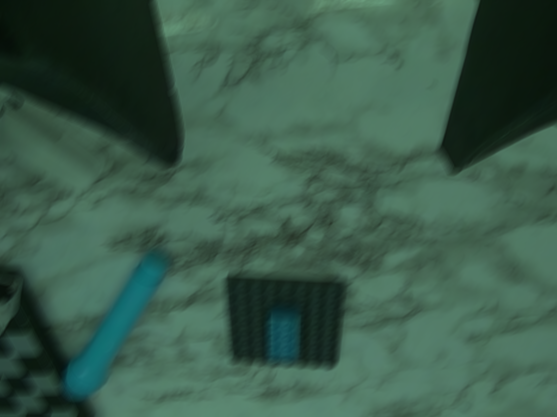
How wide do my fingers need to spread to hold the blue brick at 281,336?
~3.3 cm.

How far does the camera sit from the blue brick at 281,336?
~50.6 cm.

